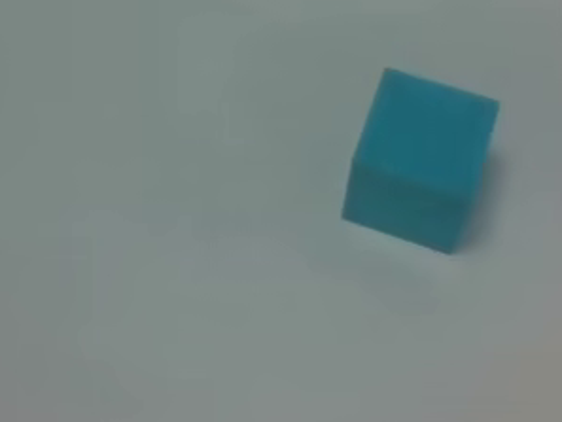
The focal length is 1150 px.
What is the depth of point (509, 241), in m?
0.43
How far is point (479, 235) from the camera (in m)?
0.43
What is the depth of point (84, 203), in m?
0.44
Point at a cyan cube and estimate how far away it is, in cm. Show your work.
Pixel: (421, 152)
Endpoints: (396, 235), (442, 85)
Apparent span = √((442 - 396)² + (235 - 85)²) = 157 px
Physical span ≈ 5.7 cm
Distance = focal length · physical span / apparent span = 1150 · 5.7 / 157 = 41.8 cm
